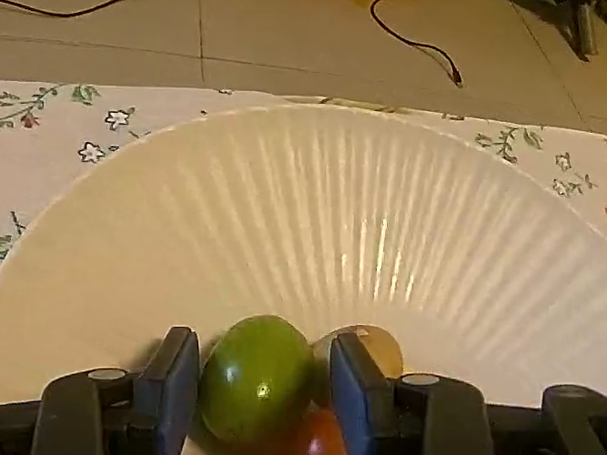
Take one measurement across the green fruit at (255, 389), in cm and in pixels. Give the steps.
Actual size ≈ 3.0 cm
Endpoints: (255, 317), (255, 441)
Apparent size = 441 - 317 = 124 px
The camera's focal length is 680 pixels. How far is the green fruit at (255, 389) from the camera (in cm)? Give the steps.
Distance = focal length * actual size / apparent size = 680 * 3.0 / 124 = 16.5 cm
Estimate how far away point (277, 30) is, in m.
0.919
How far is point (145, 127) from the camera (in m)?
0.248
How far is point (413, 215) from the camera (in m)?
0.214
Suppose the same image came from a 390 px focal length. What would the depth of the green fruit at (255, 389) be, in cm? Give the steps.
Distance = focal length * actual size / apparent size = 390 * 3.0 / 124 = 9.4 cm
